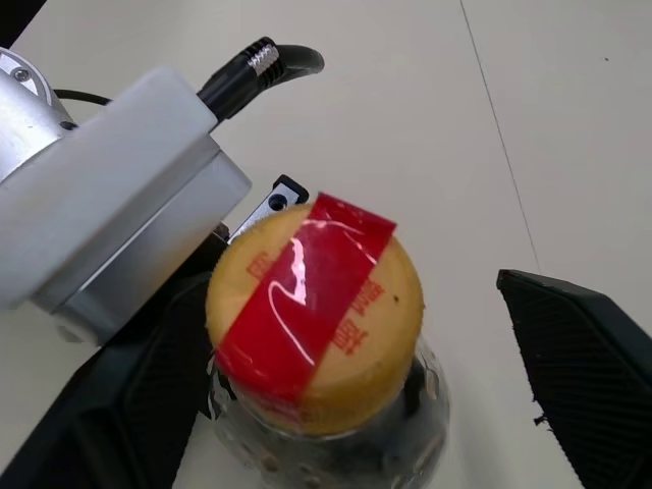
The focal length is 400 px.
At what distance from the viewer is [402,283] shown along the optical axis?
0.211ft

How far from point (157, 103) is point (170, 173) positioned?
1.2 cm

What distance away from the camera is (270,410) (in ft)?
0.201

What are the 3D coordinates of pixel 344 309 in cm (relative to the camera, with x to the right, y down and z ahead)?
(0.4, 1.0, 6.1)

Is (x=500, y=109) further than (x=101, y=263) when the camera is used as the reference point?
Yes

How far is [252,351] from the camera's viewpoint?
0.197 ft

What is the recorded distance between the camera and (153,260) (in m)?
0.073

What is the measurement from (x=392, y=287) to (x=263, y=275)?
0.020m

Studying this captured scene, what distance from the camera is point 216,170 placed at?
0.260 feet

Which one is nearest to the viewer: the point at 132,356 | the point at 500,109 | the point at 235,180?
the point at 132,356

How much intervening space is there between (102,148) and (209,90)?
0.025 meters

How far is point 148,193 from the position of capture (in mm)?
69

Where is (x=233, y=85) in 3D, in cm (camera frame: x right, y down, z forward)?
(-1.8, -3.3, 8.2)

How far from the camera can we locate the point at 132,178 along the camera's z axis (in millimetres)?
67

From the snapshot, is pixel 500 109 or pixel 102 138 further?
pixel 500 109

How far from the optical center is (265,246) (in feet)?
0.215

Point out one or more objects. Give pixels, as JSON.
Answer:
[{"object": "cap", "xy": [317, 307]}]
